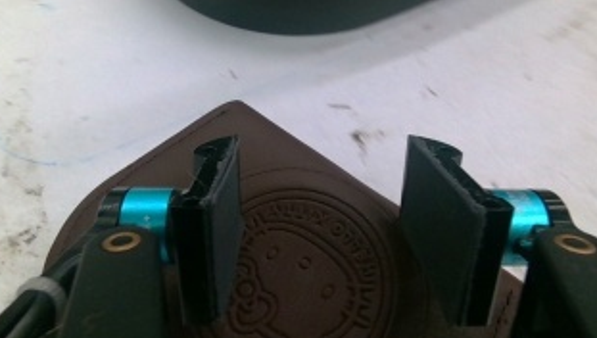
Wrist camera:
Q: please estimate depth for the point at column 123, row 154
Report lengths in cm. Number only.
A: 14.7
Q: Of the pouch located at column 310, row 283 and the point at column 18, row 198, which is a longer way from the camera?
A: point at column 18, row 198
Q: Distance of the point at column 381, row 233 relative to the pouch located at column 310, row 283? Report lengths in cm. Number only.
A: 2.1
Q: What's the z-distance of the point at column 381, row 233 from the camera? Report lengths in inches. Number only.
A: 4.0
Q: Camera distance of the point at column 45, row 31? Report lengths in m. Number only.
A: 0.176
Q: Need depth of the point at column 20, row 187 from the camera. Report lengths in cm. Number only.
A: 13.7
